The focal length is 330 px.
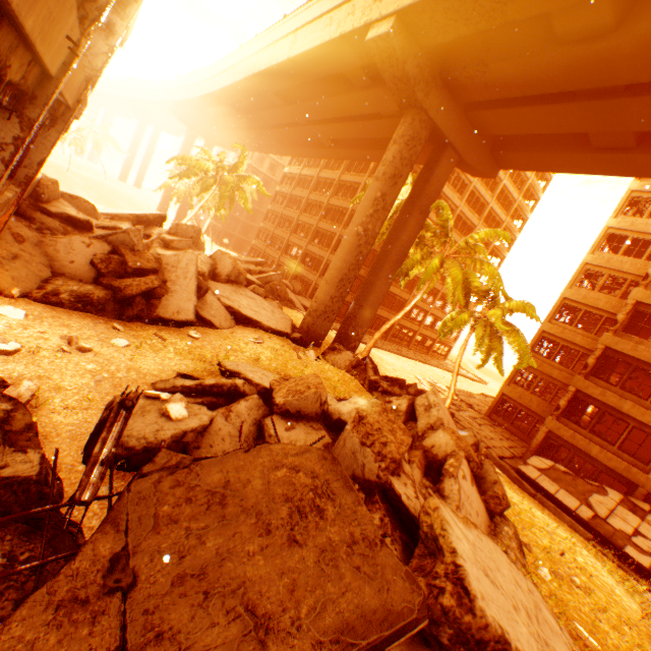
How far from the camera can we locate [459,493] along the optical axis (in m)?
7.57

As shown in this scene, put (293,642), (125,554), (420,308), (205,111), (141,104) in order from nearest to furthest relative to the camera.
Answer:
(293,642) → (125,554) → (420,308) → (205,111) → (141,104)

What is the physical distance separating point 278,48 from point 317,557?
1117 inches

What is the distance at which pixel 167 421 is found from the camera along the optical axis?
602cm

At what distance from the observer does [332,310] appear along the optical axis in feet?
60.8

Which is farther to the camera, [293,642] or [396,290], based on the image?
[396,290]

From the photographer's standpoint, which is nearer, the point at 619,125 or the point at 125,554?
the point at 125,554

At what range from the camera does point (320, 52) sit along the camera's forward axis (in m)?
18.4

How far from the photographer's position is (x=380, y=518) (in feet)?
17.6

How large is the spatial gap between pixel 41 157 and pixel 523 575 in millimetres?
13531

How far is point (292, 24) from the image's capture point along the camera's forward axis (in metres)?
20.6

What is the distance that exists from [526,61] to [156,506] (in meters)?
18.0

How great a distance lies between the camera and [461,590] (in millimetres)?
3764

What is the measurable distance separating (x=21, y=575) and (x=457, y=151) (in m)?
22.1

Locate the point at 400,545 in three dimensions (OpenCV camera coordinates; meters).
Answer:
(1.14, 3.36, 4.96)

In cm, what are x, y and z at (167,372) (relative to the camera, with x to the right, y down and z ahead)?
(-437, 131, 899)

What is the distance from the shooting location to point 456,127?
17.6 meters

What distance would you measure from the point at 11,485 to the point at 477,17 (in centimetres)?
1790

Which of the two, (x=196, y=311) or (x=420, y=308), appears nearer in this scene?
(x=196, y=311)

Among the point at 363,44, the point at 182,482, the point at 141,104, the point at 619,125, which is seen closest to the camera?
the point at 182,482

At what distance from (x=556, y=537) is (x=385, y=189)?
1624cm

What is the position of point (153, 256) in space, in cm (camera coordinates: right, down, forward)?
(-648, -258, 1224)

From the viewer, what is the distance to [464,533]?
15.4ft
